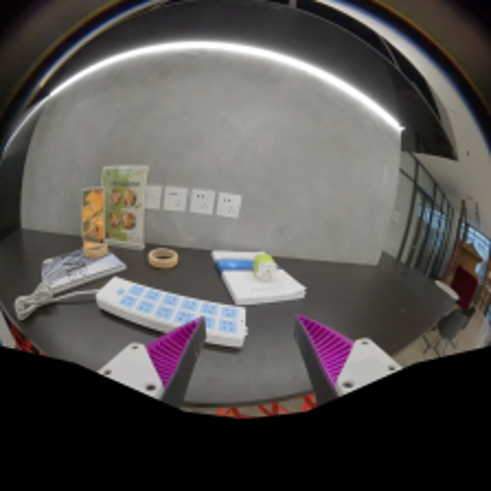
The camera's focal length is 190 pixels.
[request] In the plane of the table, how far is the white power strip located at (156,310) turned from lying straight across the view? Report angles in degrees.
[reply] 0
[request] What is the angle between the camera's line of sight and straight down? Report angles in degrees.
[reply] 71
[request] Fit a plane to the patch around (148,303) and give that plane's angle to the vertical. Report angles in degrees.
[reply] 87
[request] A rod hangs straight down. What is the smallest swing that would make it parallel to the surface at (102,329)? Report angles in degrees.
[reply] 90
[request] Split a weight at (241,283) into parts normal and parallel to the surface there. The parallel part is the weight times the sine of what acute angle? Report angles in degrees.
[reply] 1
